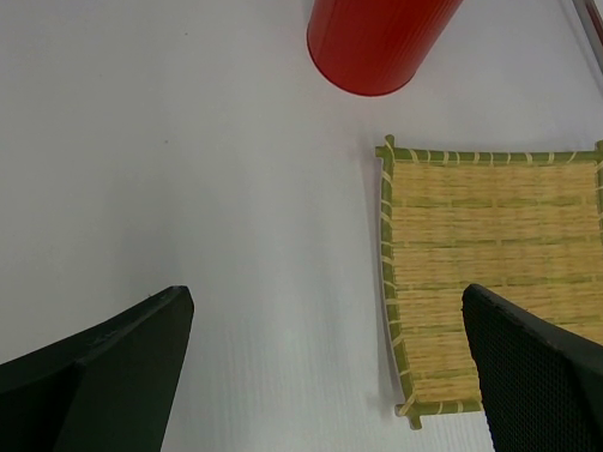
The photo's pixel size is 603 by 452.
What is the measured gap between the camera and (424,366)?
35.0 cm

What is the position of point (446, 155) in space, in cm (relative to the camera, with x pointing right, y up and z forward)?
(12.3, 6.0, 39.5)

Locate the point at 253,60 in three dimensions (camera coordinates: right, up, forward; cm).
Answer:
(-4.1, 14.1, 40.4)

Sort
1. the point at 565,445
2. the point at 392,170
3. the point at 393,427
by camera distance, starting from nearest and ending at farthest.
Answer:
the point at 565,445 < the point at 393,427 < the point at 392,170

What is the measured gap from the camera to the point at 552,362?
0.287 ft

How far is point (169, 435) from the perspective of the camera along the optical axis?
1.066ft

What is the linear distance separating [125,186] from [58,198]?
0.159ft

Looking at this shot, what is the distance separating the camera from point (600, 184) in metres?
0.403

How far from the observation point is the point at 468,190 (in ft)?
1.293

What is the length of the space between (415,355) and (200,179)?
0.706ft

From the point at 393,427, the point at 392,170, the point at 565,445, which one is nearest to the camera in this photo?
the point at 565,445

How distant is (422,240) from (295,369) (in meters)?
0.144

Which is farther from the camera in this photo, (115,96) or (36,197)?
(115,96)

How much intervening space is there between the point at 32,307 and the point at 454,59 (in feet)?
1.334

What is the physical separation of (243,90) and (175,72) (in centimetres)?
5.7

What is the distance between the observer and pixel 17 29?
382mm

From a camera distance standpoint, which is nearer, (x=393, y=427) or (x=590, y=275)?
(x=393, y=427)

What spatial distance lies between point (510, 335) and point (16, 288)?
0.339 metres

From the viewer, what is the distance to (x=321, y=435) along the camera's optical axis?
338 millimetres

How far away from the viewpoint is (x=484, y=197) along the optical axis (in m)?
0.395

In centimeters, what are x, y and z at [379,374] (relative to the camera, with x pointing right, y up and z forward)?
(6.0, -11.4, 35.4)

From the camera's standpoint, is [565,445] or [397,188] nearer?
[565,445]

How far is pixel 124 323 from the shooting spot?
111mm
